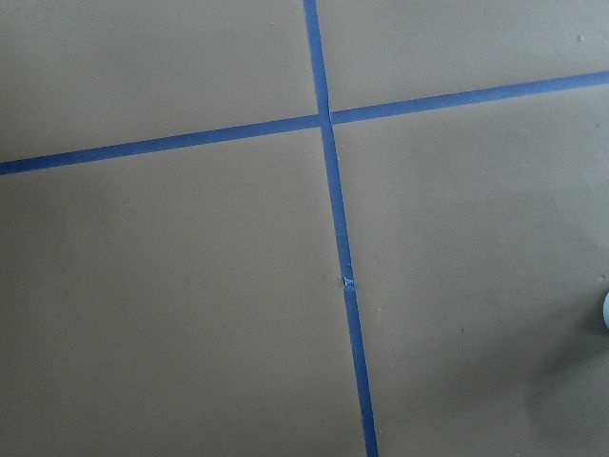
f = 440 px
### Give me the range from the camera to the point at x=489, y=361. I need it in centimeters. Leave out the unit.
37

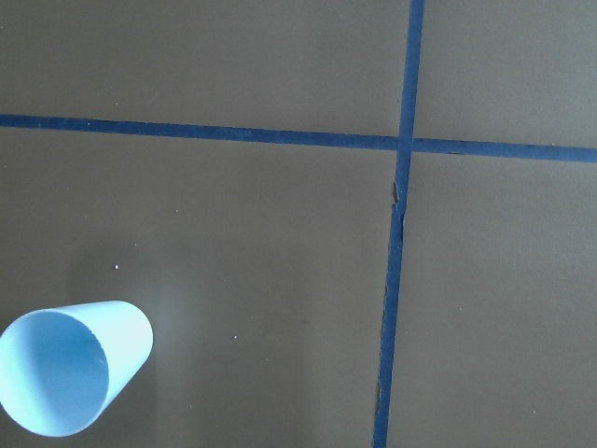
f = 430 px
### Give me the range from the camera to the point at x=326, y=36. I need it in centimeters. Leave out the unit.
32

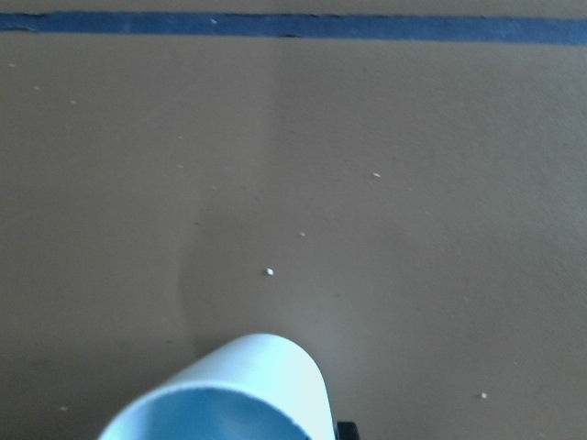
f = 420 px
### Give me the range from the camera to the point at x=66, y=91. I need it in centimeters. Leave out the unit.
20

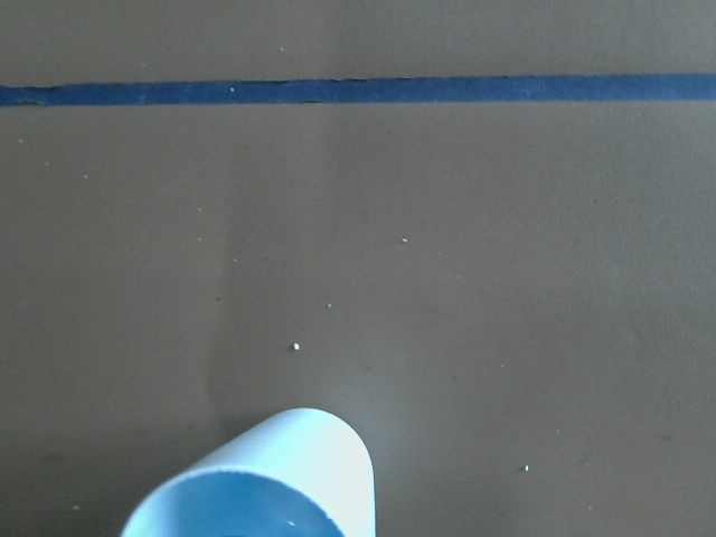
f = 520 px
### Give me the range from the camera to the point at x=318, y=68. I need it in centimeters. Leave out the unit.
22

